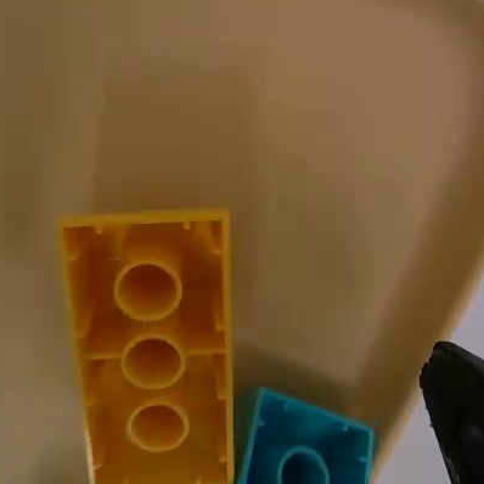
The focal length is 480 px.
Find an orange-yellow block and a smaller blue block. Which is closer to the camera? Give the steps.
Orange-yellow block: pixel (156, 316), depth ~ 9.4 cm
Smaller blue block: pixel (314, 438), depth ~ 11.8 cm
Depths: 9.4 < 11.8
Answer: orange-yellow block
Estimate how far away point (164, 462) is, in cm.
10.6
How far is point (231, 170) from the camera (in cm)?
10.8
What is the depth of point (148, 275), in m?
0.098
